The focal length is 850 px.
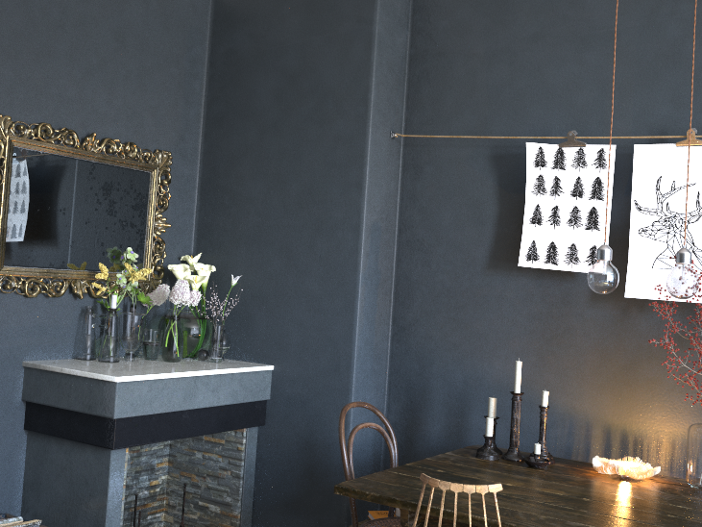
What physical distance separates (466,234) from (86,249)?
5.90 feet

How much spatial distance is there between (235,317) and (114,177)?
936 mm

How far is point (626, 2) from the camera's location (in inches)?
145

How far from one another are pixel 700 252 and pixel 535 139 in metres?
0.92

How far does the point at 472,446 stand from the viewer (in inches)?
148

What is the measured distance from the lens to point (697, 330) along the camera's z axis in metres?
3.17

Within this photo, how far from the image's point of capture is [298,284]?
424 cm

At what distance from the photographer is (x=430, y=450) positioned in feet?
13.5

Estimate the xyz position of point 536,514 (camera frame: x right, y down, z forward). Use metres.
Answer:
(0.58, 0.79, 2.68)

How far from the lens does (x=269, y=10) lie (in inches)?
175

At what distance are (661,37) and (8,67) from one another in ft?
9.22

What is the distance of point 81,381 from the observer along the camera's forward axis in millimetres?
3612

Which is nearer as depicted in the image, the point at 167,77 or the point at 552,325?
the point at 552,325

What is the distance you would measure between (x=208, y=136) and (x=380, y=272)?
1.26 metres

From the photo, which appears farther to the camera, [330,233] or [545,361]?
[330,233]

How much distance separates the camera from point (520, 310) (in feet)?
12.8

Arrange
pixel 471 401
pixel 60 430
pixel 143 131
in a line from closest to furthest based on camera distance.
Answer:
pixel 60 430
pixel 471 401
pixel 143 131

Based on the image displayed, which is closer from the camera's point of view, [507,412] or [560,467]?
[560,467]

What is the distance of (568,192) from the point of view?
3.70 m

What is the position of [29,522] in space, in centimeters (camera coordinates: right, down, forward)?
(-131, 106, 355)

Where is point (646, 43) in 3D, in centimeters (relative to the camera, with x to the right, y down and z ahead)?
(128, -95, 363)

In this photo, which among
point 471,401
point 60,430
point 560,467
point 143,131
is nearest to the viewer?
point 560,467

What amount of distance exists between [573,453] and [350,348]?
3.67 ft
